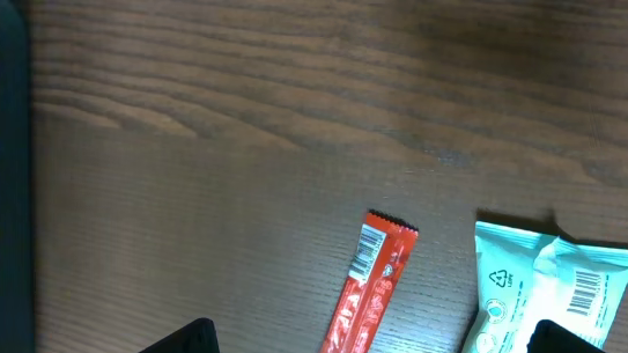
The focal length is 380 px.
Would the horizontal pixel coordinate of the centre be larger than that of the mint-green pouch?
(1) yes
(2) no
(2)
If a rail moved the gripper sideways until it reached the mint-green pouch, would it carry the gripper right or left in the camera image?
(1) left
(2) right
(2)
